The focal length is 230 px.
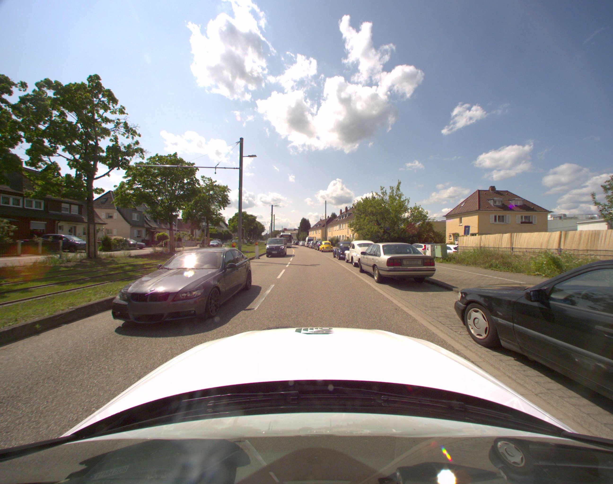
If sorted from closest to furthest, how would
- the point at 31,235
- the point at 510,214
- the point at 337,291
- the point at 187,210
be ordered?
the point at 337,291 → the point at 31,235 → the point at 187,210 → the point at 510,214

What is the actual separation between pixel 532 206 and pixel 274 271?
147 ft

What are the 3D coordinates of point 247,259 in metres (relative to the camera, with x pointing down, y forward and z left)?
(0.62, 7.59, 2.11)

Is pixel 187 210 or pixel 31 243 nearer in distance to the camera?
pixel 31 243

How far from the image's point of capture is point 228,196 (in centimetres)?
3525

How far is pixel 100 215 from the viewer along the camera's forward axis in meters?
37.2

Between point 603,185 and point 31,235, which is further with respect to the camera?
point 31,235

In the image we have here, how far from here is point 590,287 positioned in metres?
2.39

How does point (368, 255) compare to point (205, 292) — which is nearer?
point (205, 292)

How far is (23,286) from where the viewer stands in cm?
759

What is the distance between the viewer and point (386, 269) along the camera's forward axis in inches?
288

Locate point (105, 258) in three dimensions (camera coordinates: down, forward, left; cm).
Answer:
(126, 1648, 1477)

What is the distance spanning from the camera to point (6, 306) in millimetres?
5381

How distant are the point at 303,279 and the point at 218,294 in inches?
184

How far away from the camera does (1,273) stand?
9.73 meters

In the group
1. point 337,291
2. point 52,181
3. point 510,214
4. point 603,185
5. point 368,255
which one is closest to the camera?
point 337,291

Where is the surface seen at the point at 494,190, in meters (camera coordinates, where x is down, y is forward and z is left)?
(-8.47, 38.88, -31.11)

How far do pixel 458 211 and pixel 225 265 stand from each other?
1738 inches

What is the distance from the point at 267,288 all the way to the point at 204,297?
3.07 meters

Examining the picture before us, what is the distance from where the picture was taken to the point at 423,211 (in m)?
33.4

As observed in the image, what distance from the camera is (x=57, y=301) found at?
576cm

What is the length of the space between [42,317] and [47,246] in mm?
23819

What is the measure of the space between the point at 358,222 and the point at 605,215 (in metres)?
25.5
